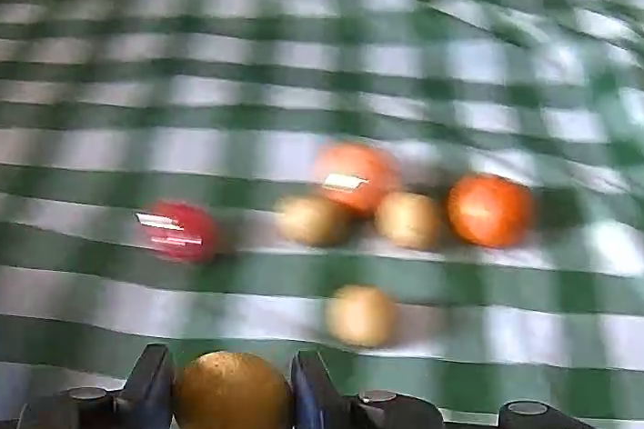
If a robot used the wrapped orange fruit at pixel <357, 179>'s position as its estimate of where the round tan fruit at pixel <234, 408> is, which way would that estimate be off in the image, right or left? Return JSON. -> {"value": "right"}
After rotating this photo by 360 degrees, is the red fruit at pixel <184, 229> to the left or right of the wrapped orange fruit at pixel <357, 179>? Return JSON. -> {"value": "left"}
